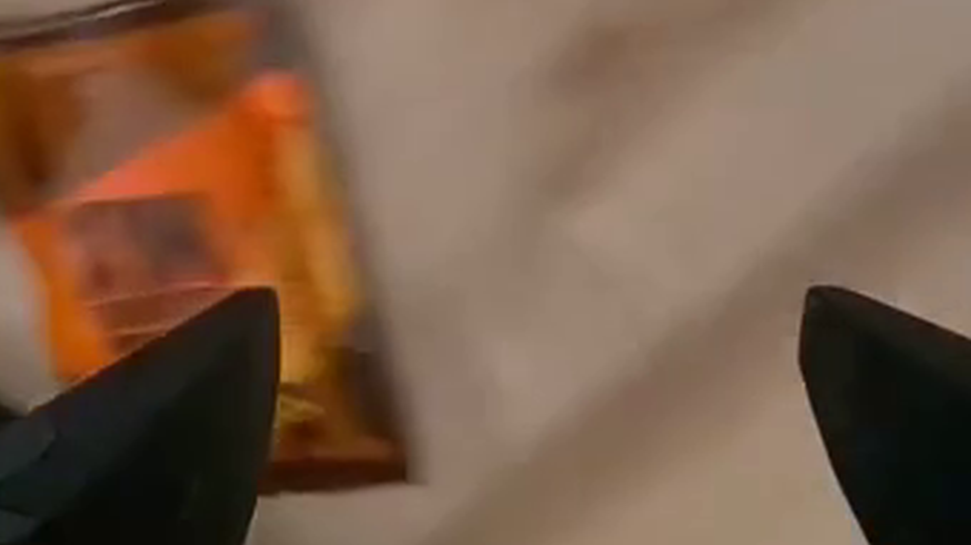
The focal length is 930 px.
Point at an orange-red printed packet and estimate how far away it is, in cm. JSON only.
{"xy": [127, 109], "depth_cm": 17.6}
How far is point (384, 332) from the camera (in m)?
0.21
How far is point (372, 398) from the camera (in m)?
0.21
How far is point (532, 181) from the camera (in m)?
0.19
